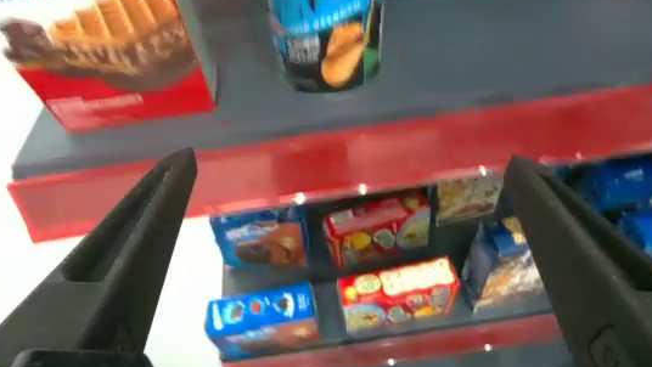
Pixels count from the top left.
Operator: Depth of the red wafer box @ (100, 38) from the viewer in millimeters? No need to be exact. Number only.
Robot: 200
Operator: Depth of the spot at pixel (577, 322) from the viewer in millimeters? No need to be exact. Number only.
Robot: 91
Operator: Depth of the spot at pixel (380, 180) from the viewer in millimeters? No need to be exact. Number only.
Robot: 245
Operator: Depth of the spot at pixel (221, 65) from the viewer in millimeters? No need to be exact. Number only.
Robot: 275
